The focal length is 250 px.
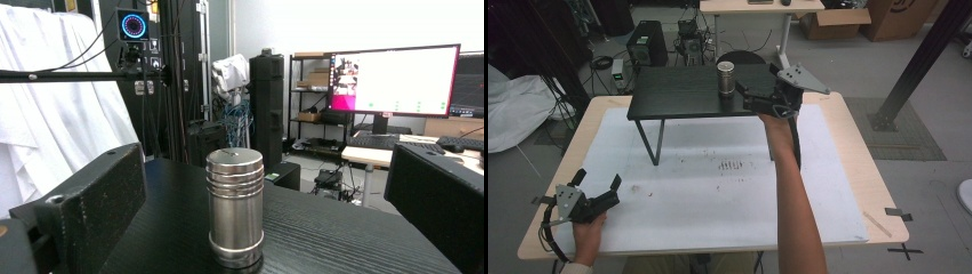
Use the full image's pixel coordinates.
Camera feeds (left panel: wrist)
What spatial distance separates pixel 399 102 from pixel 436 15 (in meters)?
1.63

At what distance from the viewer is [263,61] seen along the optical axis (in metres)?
2.36

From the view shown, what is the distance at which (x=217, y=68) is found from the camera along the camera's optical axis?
277.7cm

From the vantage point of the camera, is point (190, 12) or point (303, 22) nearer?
point (190, 12)

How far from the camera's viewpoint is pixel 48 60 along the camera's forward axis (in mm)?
1489

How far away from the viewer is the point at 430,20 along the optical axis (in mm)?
2310

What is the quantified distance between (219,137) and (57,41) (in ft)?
4.28

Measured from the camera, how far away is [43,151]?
1.46 meters

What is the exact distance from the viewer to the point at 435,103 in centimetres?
125.6

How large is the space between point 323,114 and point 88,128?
243.5 cm

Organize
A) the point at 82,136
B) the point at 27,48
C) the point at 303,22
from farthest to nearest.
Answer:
the point at 303,22, the point at 82,136, the point at 27,48

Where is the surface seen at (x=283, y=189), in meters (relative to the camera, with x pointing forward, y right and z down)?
(0.302, 0.051, 0.066)

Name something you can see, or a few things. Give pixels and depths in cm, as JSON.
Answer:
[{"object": "black tabletop", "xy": [331, 234], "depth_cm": 21.7}, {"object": "cylinder", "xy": [234, 208], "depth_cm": 16.6}]

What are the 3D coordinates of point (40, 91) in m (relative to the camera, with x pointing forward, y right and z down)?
(1.456, -1.191, -0.262)

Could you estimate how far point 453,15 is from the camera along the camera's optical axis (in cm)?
222.2

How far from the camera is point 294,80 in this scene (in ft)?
10.60

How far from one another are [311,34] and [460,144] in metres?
2.09

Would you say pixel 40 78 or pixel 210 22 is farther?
pixel 210 22
